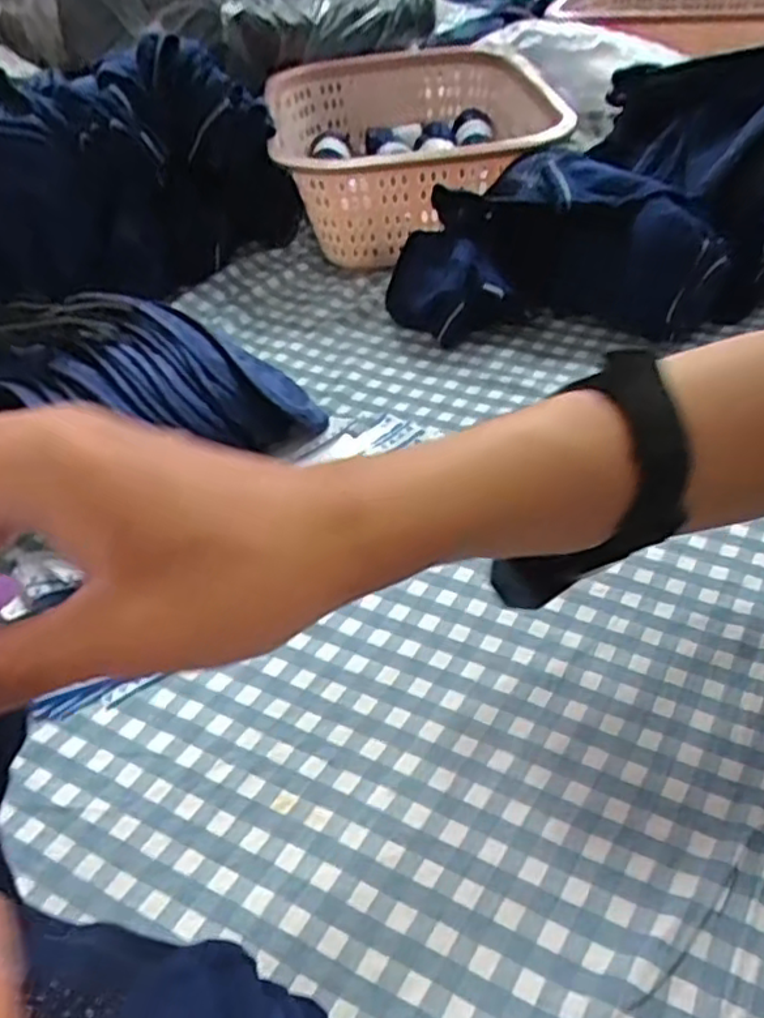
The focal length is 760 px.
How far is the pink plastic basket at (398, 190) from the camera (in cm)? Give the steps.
Edges: (272, 120), (577, 120)
Actual size ≈ 32.0 cm
Size in pixels = 577 - 272 = 305 px
Distance from the camera = focal length × actual size / size in pixels = 760 × 32.0 / 305 = 79.7 cm
